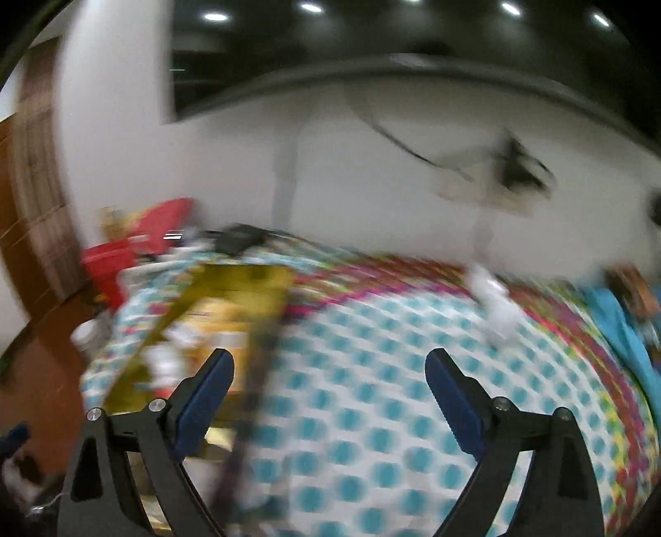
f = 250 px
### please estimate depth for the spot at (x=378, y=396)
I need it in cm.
I'd say 22.8 centimetres.

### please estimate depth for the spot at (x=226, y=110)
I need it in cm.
I'd say 41.7 centimetres.

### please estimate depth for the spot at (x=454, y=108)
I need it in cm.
I'd say 27.9 centimetres.

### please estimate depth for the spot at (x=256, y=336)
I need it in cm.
I'd say 22.8 centimetres.

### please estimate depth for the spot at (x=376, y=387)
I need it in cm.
I'd say 23.6 centimetres.

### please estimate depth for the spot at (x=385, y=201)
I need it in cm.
I'd say 41.5 centimetres.

